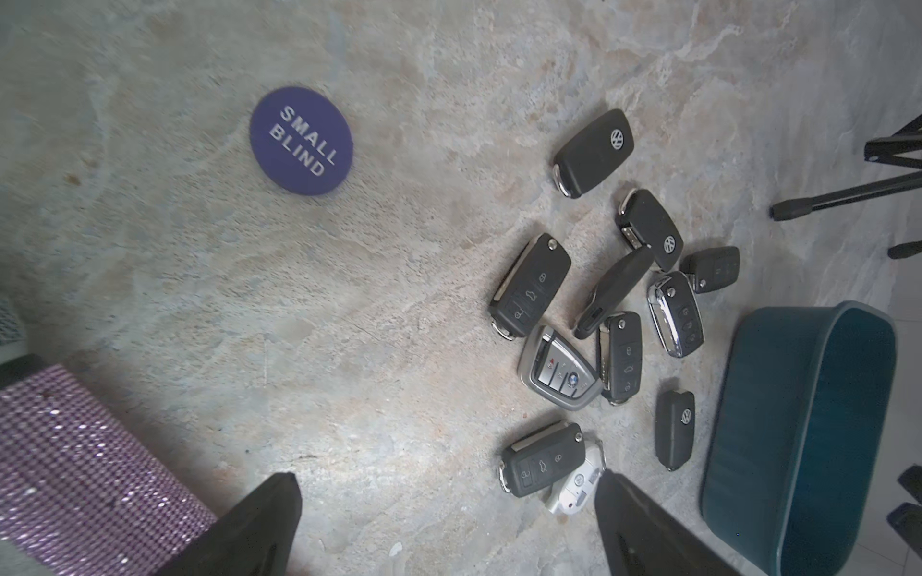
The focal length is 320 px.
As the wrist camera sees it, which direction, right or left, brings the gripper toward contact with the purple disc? left
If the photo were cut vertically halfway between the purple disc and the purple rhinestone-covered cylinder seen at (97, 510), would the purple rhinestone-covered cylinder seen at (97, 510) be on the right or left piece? left
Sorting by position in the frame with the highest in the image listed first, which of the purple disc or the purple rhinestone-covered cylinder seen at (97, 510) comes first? the purple disc
